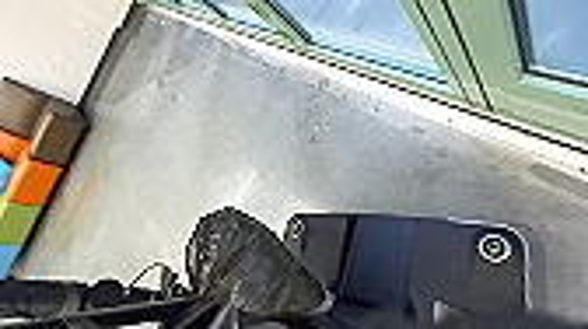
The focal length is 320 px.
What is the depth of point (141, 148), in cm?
235.0
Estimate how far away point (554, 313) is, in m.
0.73
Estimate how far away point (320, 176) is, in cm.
124.9
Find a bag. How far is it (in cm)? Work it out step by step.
Position in the image: (250, 264)
Opposite edges: (189, 239), (320, 304)
Apparent size = sqrt((320 - 189)^2 + (304 - 239)^2) = 146 px
Real size ≈ 32.1 cm
Distance = focal length * real size / apparent size = 320 * 32.1 / 146 = 70.4 cm
